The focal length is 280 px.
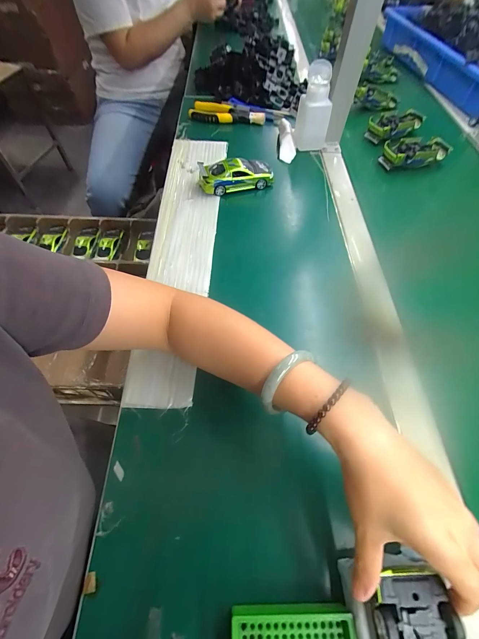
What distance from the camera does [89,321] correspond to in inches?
9.25

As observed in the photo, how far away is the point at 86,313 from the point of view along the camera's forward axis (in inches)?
9.10

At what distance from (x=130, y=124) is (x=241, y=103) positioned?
560 millimetres

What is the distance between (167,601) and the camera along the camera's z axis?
0.233 metres

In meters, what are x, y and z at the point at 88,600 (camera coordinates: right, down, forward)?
(-0.122, 0.227, 0.230)

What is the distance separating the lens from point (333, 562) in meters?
0.243

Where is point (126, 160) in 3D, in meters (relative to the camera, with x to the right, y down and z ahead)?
(-0.389, -0.547, 0.982)

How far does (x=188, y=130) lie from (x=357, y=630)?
2.628 ft

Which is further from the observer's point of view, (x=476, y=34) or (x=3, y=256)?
(x=476, y=34)

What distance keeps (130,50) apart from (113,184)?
416mm

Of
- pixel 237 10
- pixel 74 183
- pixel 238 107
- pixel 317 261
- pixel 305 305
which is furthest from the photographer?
pixel 74 183

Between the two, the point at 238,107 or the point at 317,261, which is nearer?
the point at 317,261

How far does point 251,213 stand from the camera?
0.501m

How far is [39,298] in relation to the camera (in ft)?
0.675

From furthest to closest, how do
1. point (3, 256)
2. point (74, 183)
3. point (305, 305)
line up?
point (74, 183) > point (305, 305) > point (3, 256)

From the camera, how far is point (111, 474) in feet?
0.920

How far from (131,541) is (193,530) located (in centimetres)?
5.5

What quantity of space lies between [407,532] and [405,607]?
0.211 ft

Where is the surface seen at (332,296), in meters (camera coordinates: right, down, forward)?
(0.181, -0.045, 0.553)

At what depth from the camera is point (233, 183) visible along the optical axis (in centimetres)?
49.2

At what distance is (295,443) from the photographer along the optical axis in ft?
0.980

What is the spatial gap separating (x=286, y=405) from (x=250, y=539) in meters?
0.129

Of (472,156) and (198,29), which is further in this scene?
(198,29)
